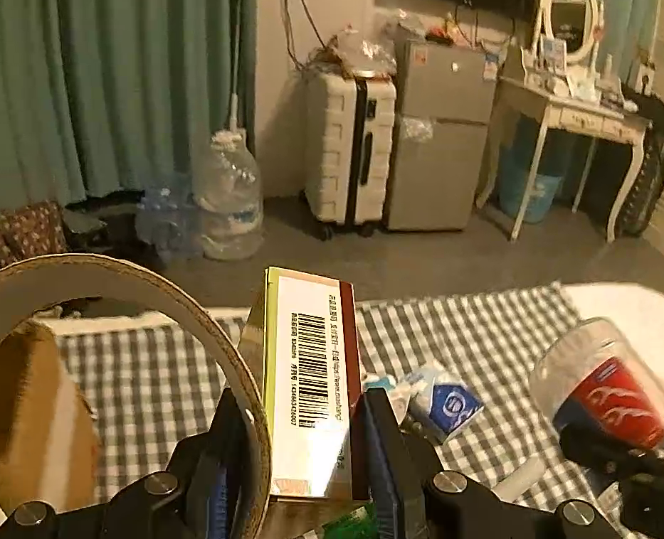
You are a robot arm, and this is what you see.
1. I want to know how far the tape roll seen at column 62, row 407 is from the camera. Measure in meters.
The camera is 0.22m from the tape roll seen at column 62, row 407.
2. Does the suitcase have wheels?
Yes, the suitcase stands on small dark wheels.
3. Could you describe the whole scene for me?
A gripper is holding a small box with a barcode above a black and white checked cloth scattered with a few items. Behind it, a white suitcase and a grey fridge stand against the wall beside a white dressing table. Green curtains hang on the left, with large clear plastic bottles on the floor in front of them.
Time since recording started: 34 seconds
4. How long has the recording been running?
The recording has been running for 34 seconds.
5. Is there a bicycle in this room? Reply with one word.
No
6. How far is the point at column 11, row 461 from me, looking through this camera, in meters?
Maybe 0.15m.
